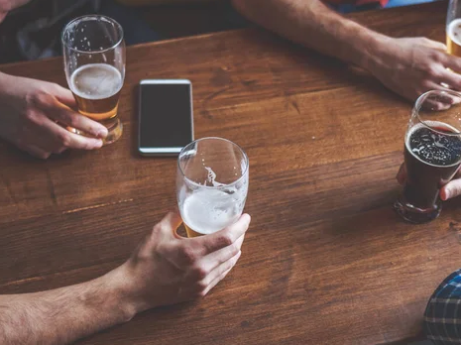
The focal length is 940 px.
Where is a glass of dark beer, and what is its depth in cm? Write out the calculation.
Position in the image: (434, 151)
Endpoints: (411, 222), (453, 91)
Apparent size = √((453 − 411)² + (222 − 91)²) = 138 px
Real size ≈ 16.5 cm
Depth = focal length × real size ÷ apparent size = 940 × 16.5 ÷ 138 = 112.4 cm
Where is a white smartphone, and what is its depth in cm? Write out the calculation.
Position in the image: (165, 116)
Endpoints: (161, 155), (168, 79)
Apparent size = √((168 − 161)² + (155 − 79)²) = 76 px
Real size ≈ 10.0 cm
Depth = focal length × real size ÷ apparent size = 940 × 10.0 ÷ 76 = 123.7 cm
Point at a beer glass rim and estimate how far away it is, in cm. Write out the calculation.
Position in the image: (213, 139)
Endpoints: (177, 161), (249, 163)
Apparent size = √((249 − 177)² + (163 − 161)²) = 72 px
Real size ≈ 8.0 cm
Depth = focal length × real size ÷ apparent size = 940 × 8.0 ÷ 72 = 104.4 cm
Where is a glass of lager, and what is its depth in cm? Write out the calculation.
Position in the image: (96, 68)
Endpoints: (88, 16), (107, 143)
Apparent size = √((107 − 88)² + (143 − 16)²) = 128 px
Real size ≈ 16.5 cm
Depth = focal length × real size ÷ apparent size = 940 × 16.5 ÷ 128 = 121.2 cm
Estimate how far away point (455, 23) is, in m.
1.31
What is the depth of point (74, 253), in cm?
111.2
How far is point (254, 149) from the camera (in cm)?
121.7
